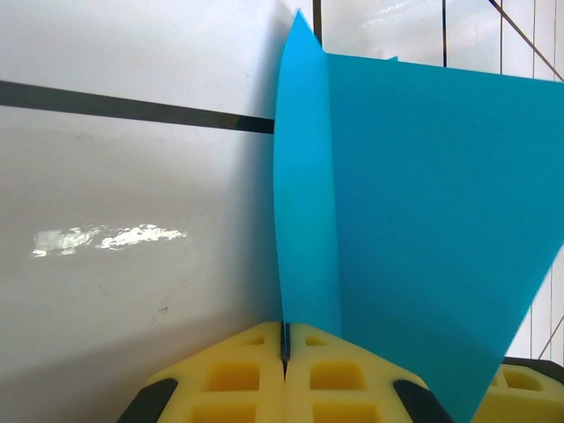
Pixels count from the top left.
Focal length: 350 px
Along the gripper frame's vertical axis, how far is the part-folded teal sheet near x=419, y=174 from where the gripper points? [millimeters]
up by 39
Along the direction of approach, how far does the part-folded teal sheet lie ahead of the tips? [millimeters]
23
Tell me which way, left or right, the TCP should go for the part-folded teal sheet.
right
